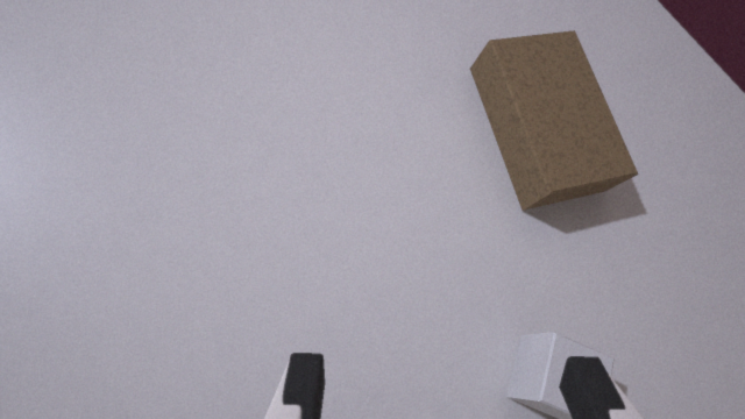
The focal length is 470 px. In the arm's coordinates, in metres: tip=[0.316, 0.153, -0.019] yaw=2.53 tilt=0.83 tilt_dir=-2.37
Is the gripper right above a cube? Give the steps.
Cube: at (546, 370)
Where the gripper would land if lowered vertically: (374, 367)
Error right in the image ≈ 0.057 m
Error up in the image ≈ 0.000 m
Image right, in the arm's axes = (cos(yaw), sin(yaw)) = (cos(2.53), sin(2.53)) = (-0.819, 0.574)
Image up, in the arm's axes = (-sin(yaw), cos(yaw)) = (-0.574, -0.819)
Move = error right × image right + error up × image up = 0.057 × (-0.819, 0.574) + 0.000 × (-0.574, -0.819) = (-0.047, 0.033) m
Target = tip + move = (0.316, 0.153) + (-0.047, 0.033) = (0.269, 0.186) m
Distance to move = √((-0.047)² + 0.033²) = 0.057 m
Lined up (within 0.02 m)? 0.057 ≥ 0.02, so no
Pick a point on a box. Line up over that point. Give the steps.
Box: at (550, 119)
Where the gripper would land if lowered vertically: (374, 367)
Error right in the image ≈ 0.071 m
Error up in the image ≈ 0.102 m
Image right, in the arm's axes = (cos(yaw), sin(yaw)) = (cos(2.53), sin(2.53)) = (-0.819, 0.574)
Image up, in the arm's axes = (-sin(yaw), cos(yaw)) = (-0.574, -0.819)
Move = error right × image right + error up × image up = 0.071 × (-0.819, 0.574) + 0.102 × (-0.574, -0.819) = (-0.117, -0.043) m
Target = tip + move = (0.316, 0.153) + (-0.117, -0.043) = (0.199, 0.110) m
Distance to move = √((-0.117)² + (-0.043)²) = 0.125 m
Lined up before the move (within 0.02 m)? 0.125 ≥ 0.02, so no
